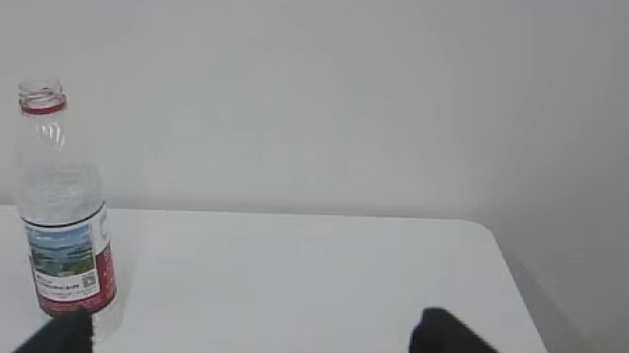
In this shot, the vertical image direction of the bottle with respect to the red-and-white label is up.
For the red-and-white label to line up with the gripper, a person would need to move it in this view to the right.
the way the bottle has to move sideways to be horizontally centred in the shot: right.
